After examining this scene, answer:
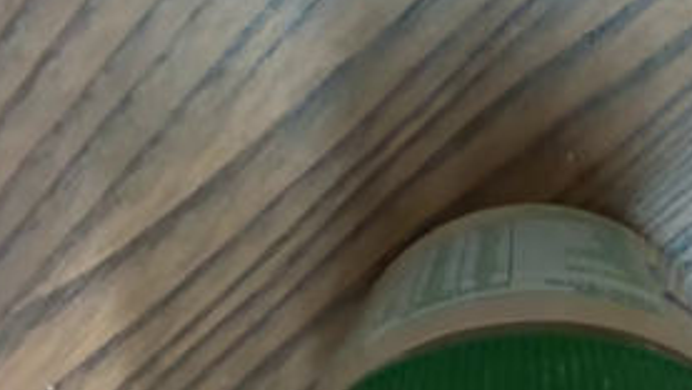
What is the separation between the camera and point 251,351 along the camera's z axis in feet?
0.523

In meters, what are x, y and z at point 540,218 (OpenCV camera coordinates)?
(0.032, 0.004, 0.130)

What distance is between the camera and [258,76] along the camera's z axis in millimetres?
147

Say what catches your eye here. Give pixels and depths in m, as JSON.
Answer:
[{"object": "pale printed label", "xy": [520, 261], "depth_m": 0.108}]

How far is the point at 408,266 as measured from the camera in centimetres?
13.0

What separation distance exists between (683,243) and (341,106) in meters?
0.066

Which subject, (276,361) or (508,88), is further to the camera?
(276,361)

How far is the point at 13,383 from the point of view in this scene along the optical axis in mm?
171

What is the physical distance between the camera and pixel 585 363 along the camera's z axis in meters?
0.078

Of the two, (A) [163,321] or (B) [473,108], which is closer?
(B) [473,108]

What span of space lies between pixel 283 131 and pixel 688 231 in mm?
74

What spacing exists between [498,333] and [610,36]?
0.069 m

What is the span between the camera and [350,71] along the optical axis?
14.4 centimetres

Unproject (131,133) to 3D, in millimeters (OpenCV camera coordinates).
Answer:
(-36, -11, 154)

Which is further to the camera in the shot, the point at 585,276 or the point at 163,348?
the point at 163,348

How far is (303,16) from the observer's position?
0.470 ft

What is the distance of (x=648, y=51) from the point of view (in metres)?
0.132

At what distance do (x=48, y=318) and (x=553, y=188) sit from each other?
0.097m
